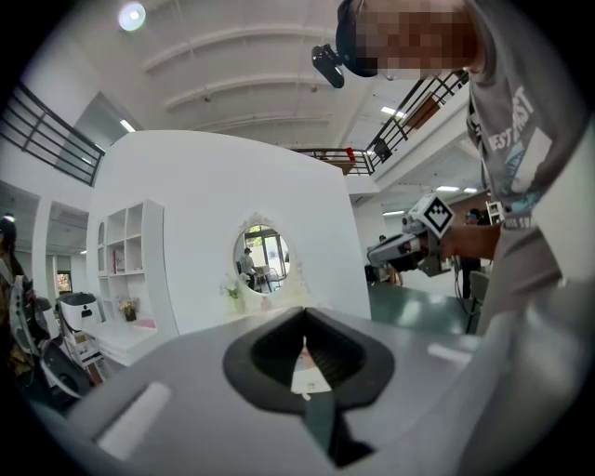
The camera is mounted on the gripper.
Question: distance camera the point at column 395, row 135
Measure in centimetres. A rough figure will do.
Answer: About 239 cm

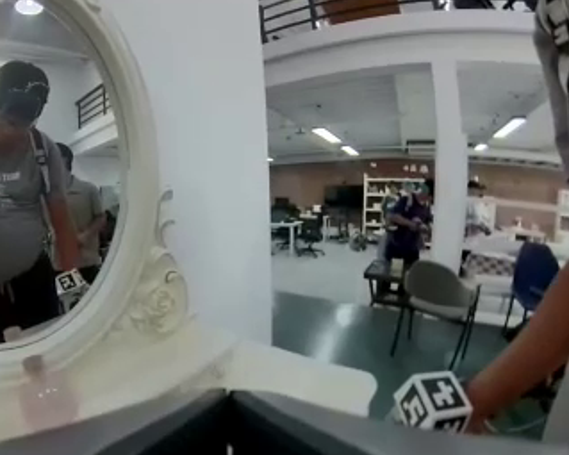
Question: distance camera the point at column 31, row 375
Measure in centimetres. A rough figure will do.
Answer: About 23 cm

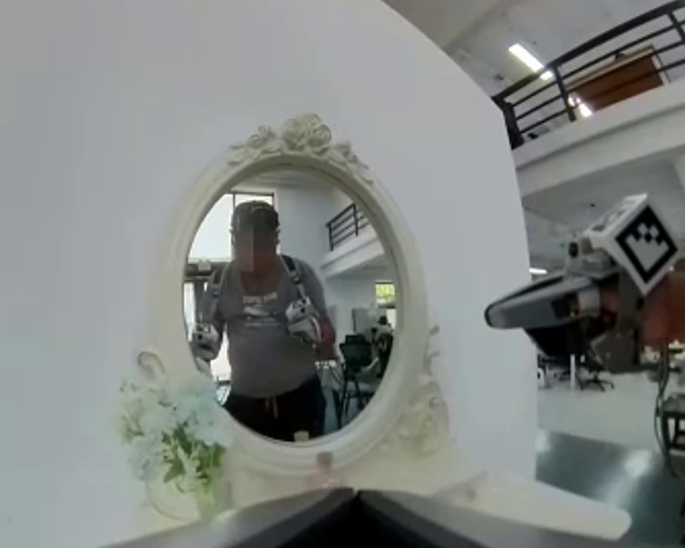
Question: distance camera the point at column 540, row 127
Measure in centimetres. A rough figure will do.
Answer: About 309 cm

